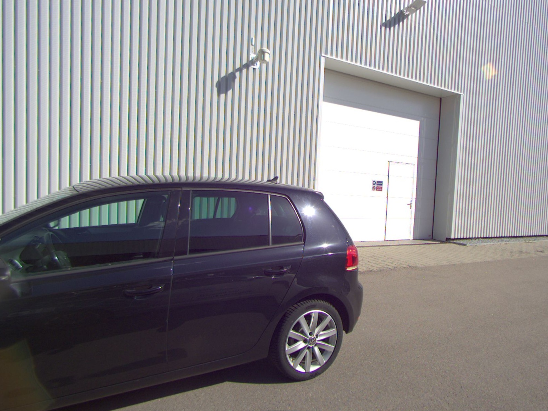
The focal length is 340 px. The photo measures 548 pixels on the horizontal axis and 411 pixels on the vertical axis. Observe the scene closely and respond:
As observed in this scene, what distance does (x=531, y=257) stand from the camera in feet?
26.9

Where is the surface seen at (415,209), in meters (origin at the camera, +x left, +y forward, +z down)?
(-4.45, 10.52, 0.12)

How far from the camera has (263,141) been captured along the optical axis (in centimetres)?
732

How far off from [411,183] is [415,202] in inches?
24.0

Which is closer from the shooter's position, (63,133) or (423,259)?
(63,133)

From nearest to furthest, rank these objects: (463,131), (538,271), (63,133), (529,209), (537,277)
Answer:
(63,133), (537,277), (538,271), (463,131), (529,209)

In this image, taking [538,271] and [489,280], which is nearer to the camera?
[489,280]

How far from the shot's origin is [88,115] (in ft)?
19.1

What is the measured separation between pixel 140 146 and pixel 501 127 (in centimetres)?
1148

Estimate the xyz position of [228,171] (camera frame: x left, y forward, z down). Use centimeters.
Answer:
(94, 699, -67)

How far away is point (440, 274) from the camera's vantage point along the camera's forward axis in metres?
6.12

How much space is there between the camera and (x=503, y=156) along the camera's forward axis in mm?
11453

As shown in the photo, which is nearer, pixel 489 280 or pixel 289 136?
pixel 489 280

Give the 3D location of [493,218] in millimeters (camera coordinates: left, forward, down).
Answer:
(-7473, 11346, 414)

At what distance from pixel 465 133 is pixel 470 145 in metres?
0.43

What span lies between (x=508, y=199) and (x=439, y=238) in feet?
11.2

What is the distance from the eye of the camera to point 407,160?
33.7ft

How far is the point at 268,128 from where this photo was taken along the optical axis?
7.32m

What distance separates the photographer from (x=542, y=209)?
12812mm

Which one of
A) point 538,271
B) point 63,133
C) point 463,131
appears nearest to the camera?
point 63,133

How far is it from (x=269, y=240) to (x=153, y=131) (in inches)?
186

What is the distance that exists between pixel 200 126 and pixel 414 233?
24.5ft

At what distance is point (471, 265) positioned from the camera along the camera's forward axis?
6946 millimetres
